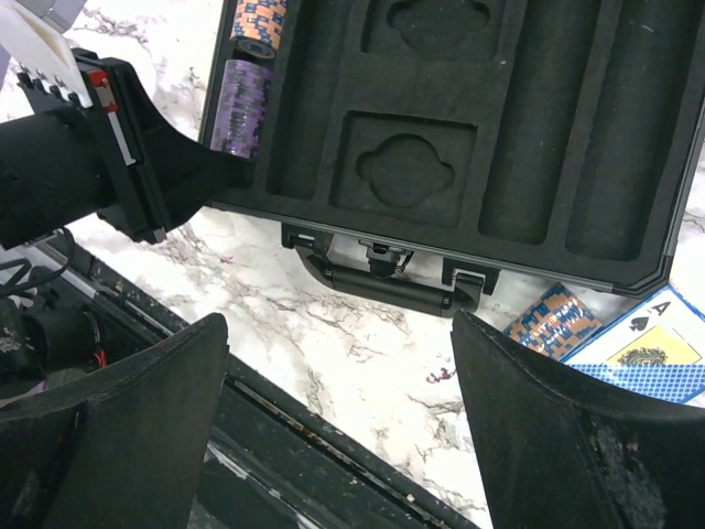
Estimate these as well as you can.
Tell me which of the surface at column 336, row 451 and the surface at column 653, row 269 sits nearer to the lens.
the surface at column 653, row 269
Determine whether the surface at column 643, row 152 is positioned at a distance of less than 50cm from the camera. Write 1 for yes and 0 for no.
1
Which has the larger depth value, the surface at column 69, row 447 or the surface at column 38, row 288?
the surface at column 38, row 288
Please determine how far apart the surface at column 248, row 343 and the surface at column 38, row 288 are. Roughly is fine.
27cm
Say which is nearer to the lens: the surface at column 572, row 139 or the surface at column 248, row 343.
the surface at column 572, row 139
